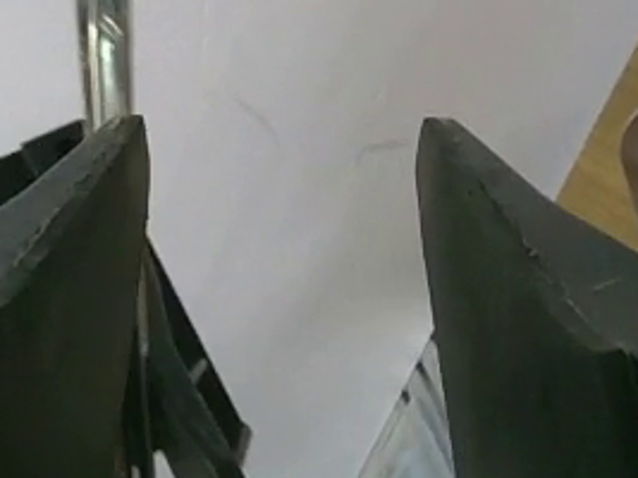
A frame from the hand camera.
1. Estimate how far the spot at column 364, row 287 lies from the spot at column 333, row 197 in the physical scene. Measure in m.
Measured in 3D, the distance from the spot at column 333, row 197 to the spot at column 364, row 287 is 0.073 meters.
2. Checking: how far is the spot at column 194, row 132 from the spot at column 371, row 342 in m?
The distance of the spot at column 194, row 132 from the spot at column 371, row 342 is about 0.207 meters.
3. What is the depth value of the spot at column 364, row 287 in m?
Looking through the camera, the spot at column 364, row 287 is about 0.703 meters away.
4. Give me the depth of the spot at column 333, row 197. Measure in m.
In this image, the depth of the spot at column 333, row 197 is roughly 0.682 meters.
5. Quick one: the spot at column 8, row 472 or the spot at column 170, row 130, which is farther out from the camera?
Comparing the spot at column 170, row 130 with the spot at column 8, row 472, the object at greater depth is the spot at column 170, row 130.
